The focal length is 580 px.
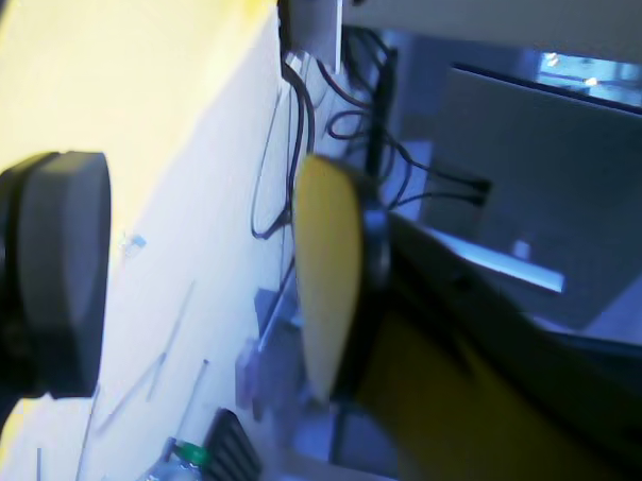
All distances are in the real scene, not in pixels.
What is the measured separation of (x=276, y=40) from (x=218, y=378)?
40.9cm

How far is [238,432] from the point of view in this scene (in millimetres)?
884

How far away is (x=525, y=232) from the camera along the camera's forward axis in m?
1.189

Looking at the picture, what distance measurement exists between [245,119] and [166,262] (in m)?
0.166

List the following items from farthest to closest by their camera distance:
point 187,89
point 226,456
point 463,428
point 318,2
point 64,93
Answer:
1. point 226,456
2. point 318,2
3. point 187,89
4. point 64,93
5. point 463,428

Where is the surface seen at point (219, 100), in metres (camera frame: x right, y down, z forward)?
(-0.085, -0.118, 0.478)

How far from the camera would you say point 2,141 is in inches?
9.66

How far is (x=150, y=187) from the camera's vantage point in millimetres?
402

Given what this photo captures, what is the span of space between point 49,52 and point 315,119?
0.570 metres

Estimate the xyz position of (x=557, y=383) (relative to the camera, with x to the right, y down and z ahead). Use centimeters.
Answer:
(2.4, 1.5, 6.8)

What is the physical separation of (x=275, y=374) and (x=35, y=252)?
1014 millimetres

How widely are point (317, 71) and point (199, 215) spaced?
325 mm

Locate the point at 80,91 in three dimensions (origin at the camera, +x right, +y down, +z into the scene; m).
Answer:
(-0.129, -0.080, 0.293)

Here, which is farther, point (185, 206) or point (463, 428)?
point (185, 206)

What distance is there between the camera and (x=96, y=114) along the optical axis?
0.312 metres

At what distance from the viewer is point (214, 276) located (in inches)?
23.47

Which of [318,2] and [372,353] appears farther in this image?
[318,2]

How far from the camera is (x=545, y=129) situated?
1030 millimetres

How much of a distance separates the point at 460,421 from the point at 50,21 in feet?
0.858

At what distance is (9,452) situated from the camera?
320 mm

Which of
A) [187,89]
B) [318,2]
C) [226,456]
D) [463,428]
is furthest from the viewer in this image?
[226,456]

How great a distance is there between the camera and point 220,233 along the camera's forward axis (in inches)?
22.87
